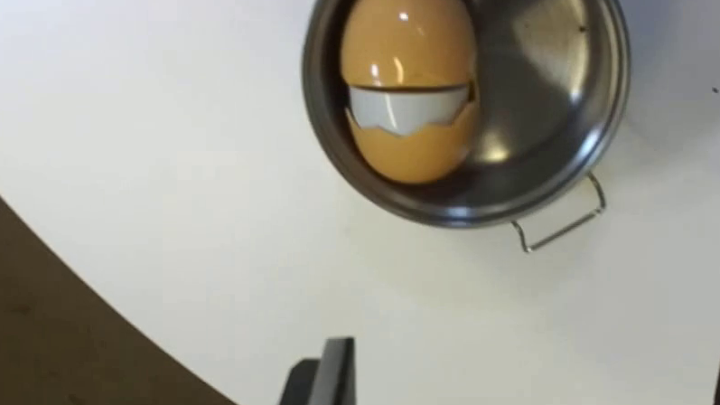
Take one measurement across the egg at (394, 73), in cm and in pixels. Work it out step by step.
Physical span ≈ 4.2 cm
Edges: (343, 75), (475, 70)
Span in the image = √((475 - 343)² + (75 - 70)²) = 132 px
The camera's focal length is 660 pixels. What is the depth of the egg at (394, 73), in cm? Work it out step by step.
Distance = focal length · physical span / span in the image = 660 · 4.2 / 132 = 21.0 cm
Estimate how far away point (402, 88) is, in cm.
20.3
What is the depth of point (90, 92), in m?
0.271
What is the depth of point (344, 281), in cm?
31.2
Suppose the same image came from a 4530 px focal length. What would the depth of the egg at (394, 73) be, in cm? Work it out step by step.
Distance = focal length · physical span / span in the image = 4530 · 4.2 / 132 = 144.1 cm
